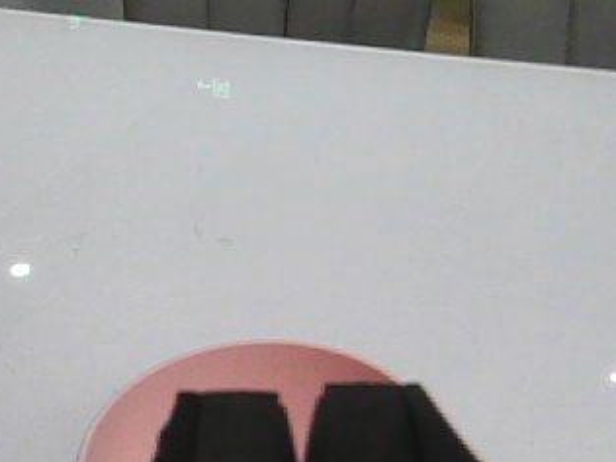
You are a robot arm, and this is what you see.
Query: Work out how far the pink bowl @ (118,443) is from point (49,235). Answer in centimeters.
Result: They're about 25 cm apart.
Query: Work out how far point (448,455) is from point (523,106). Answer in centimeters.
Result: They're about 73 cm apart.
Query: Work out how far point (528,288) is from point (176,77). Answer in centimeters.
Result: They're about 43 cm apart.
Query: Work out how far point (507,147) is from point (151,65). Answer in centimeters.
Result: They're about 35 cm apart.
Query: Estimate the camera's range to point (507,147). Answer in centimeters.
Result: That's 73 cm.
